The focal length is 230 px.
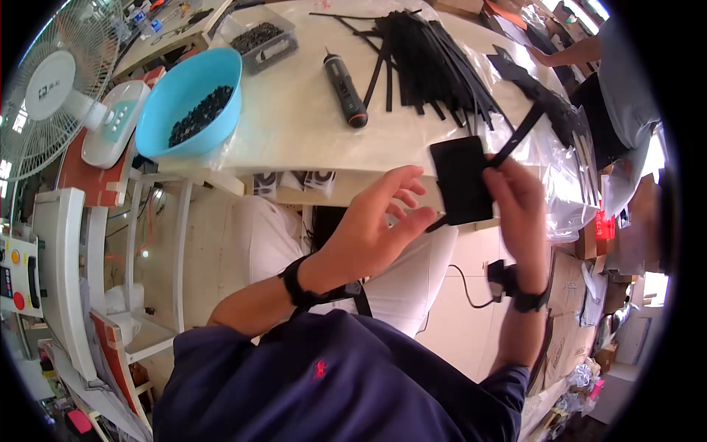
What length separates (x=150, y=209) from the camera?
114.7cm

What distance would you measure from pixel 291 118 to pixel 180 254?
929 millimetres

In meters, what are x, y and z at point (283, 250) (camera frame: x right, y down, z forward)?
(-0.116, 0.081, 0.567)

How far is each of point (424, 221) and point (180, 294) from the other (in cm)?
114.6

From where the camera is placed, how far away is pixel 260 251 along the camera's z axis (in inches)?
21.31

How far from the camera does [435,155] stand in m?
0.217

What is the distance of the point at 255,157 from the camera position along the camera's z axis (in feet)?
1.168

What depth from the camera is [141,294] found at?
1.032 m

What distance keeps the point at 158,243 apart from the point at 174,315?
0.563 metres

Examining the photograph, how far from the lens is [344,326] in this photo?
13.17 inches

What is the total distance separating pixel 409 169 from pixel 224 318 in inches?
13.28

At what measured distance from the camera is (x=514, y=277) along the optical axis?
21.0cm

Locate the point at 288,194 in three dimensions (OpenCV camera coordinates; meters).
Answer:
(-0.127, -0.076, 0.702)

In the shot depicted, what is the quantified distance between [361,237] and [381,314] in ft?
1.174

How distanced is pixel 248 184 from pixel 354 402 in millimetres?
723

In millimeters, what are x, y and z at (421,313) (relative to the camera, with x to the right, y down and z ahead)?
(236, 240, 505)

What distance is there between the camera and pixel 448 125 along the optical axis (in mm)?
344

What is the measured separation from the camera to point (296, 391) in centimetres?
17.5

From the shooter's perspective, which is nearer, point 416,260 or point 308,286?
point 308,286
